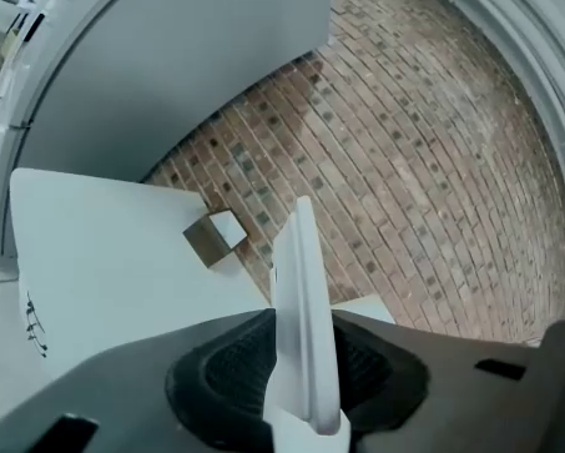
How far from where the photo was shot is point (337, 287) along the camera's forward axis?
0.67 meters

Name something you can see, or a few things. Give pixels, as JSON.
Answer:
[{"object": "calculator", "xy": [303, 300]}]

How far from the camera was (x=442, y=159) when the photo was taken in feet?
1.82

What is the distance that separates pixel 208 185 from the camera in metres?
0.70

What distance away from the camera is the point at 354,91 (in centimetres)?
58.4

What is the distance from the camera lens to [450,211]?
568 millimetres

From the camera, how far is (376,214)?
619 mm

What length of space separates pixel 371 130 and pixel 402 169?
0.598 ft

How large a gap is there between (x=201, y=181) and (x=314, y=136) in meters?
0.47

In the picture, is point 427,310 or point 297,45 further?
point 427,310

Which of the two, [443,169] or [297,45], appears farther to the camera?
[443,169]

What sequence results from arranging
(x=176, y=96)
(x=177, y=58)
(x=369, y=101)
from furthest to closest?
(x=369, y=101) > (x=176, y=96) > (x=177, y=58)

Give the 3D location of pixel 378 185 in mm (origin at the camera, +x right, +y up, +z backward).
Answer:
(340, 145, -608)

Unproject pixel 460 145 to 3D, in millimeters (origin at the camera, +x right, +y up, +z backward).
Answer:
(711, 319, -532)

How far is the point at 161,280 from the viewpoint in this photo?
358 millimetres

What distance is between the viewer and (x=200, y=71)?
1.349ft

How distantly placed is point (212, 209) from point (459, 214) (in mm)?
972

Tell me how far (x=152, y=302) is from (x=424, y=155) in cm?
91.3
